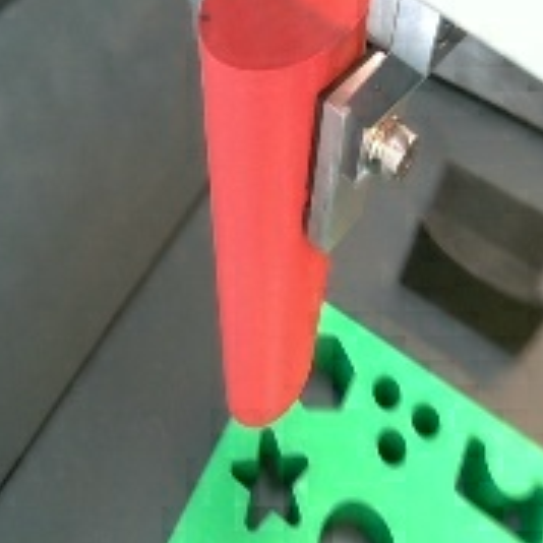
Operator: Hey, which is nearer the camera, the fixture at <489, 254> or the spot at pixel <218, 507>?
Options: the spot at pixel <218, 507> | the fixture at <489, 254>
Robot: the spot at pixel <218, 507>
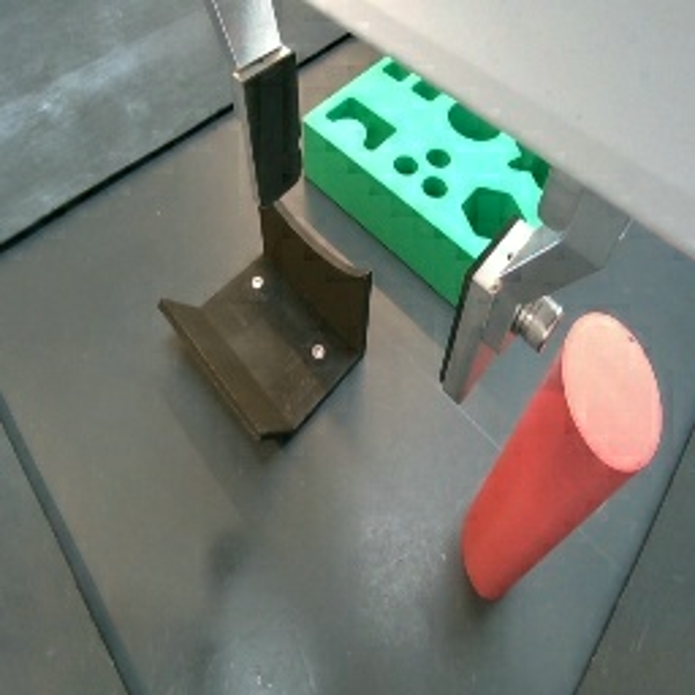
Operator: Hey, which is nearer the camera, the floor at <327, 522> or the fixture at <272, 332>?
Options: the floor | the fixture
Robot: the floor
